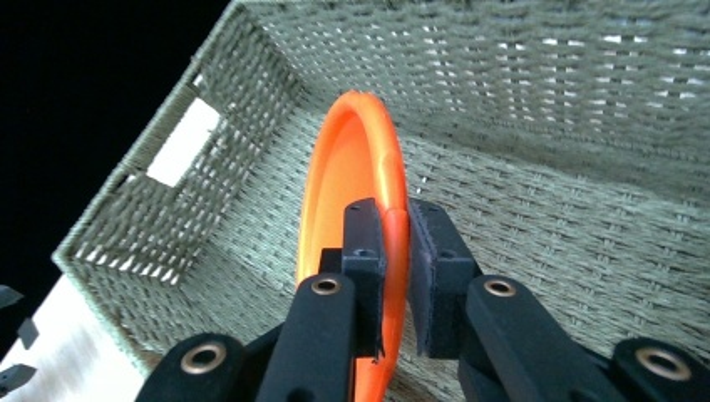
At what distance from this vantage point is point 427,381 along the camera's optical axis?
22.9cm

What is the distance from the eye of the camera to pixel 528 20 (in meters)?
0.189

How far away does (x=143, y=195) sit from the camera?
305mm

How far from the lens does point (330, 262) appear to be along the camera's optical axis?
9.0cm

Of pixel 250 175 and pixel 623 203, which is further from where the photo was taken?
pixel 250 175

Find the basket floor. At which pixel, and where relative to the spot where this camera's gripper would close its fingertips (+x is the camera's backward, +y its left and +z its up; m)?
(535, 226), offset (-0.125, -0.109, -0.011)

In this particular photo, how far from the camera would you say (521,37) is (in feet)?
0.658

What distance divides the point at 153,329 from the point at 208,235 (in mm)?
139

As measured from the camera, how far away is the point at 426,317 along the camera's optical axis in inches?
3.09

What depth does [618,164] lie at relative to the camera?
230 mm

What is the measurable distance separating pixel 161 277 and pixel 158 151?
122 millimetres

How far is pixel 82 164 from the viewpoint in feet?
2.329

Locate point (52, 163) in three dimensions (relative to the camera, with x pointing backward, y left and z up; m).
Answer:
(-0.672, 0.561, 0.070)

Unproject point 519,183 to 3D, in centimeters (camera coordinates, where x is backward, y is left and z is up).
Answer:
(-25.3, -11.5, 1.2)

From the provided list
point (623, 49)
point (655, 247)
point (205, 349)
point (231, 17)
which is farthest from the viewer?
point (231, 17)

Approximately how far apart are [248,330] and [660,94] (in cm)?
32.0

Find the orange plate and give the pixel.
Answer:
(352, 168)

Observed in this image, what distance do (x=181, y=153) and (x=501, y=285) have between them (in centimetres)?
48.5

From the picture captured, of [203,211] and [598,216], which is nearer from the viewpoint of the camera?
[598,216]
